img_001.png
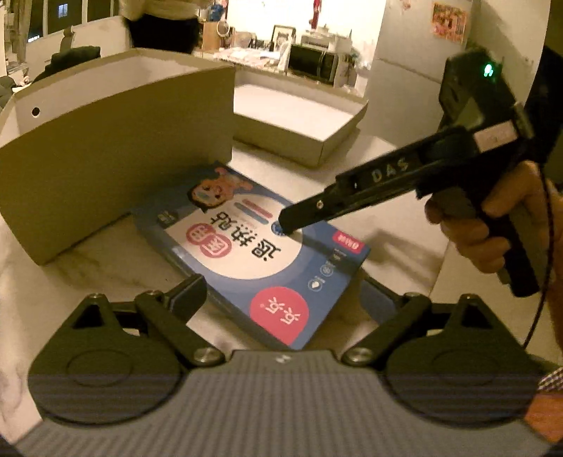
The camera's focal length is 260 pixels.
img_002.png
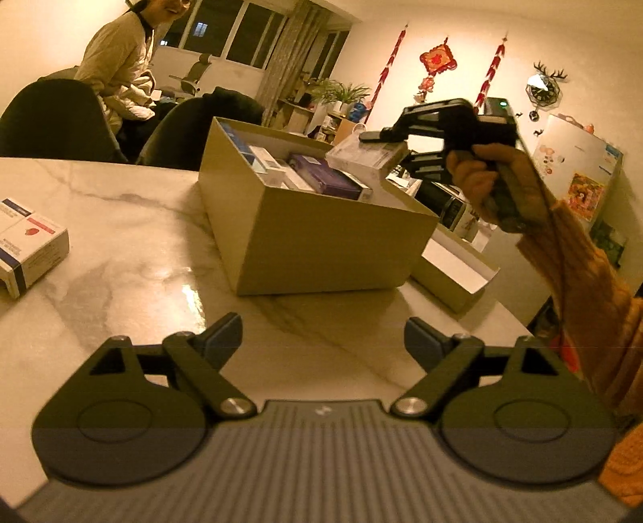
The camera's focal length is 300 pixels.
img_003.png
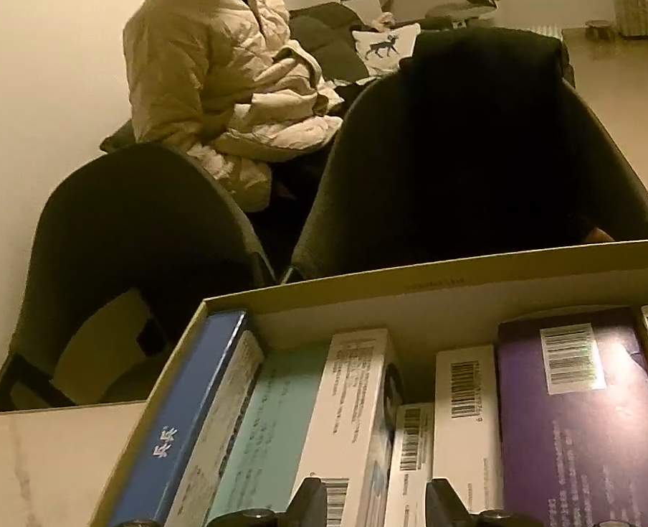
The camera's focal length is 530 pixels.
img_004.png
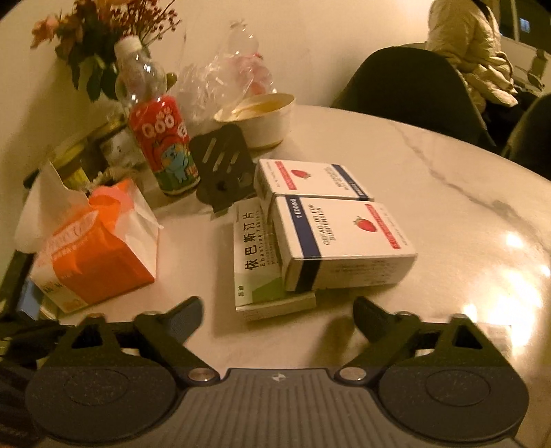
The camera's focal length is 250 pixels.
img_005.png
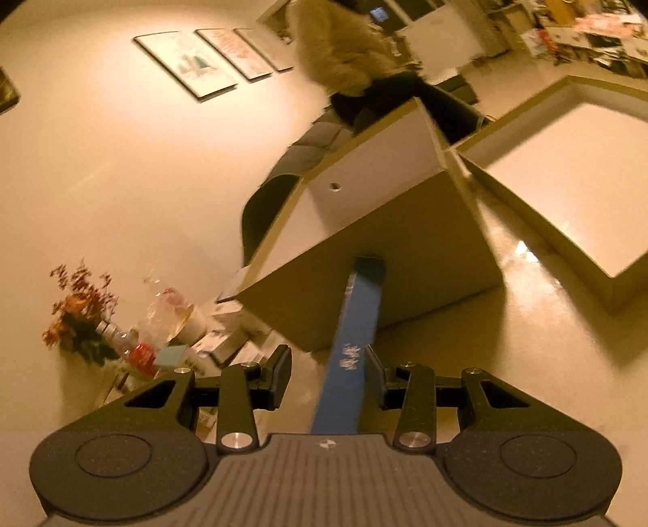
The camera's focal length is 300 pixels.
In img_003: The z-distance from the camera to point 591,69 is 325.1 cm.
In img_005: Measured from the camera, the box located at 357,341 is 15.9 cm away.
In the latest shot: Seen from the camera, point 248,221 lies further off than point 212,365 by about 75.7 cm.
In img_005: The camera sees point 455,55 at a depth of 314.1 cm.
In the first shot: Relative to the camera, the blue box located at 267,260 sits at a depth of 18.6 cm.
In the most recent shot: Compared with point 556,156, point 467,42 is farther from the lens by 269.6 cm.
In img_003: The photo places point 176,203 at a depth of 87.5 cm.
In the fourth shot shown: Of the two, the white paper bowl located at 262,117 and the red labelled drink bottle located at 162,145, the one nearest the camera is the red labelled drink bottle.
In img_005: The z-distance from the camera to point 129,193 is 93.9 cm.
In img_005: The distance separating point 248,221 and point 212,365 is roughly 85.4 cm.
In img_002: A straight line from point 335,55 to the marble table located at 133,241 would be 494.2 cm long.
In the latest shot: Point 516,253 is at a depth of 24.1 cm.
